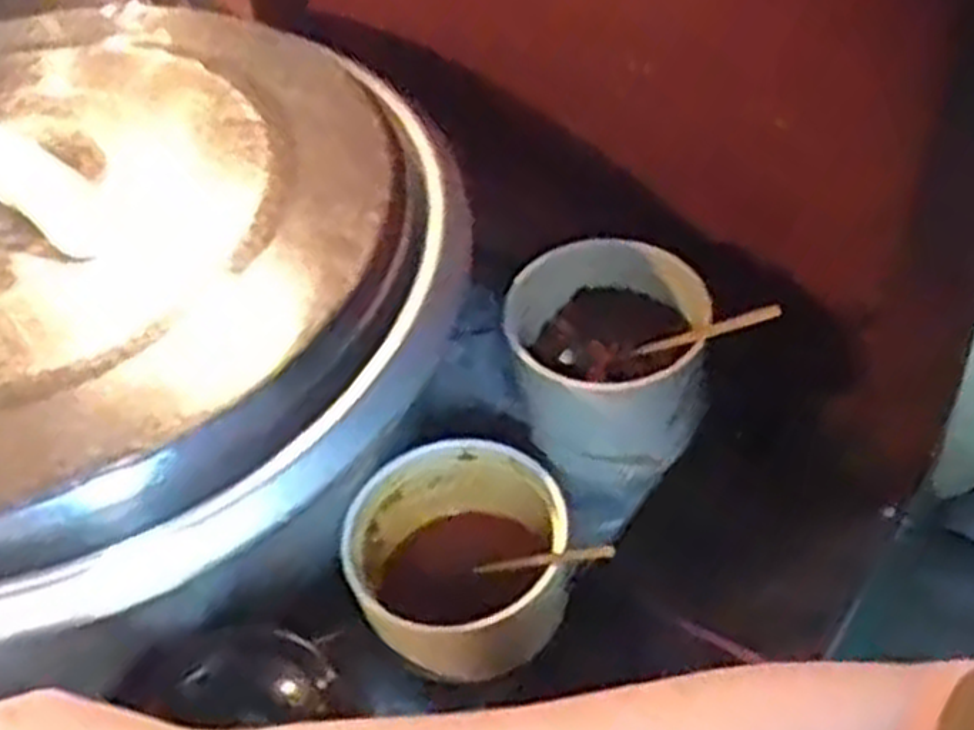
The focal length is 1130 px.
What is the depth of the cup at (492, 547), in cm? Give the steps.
Edge pixels: (373, 475), (545, 647)
True size ≈ 12.2 cm
Size in pixels = sqrt((545 - 373)^2 + (647 - 475)^2) = 243 px
Distance = focal length * true size / size in pixels = 1130 * 12.2 / 243 = 56.7 cm
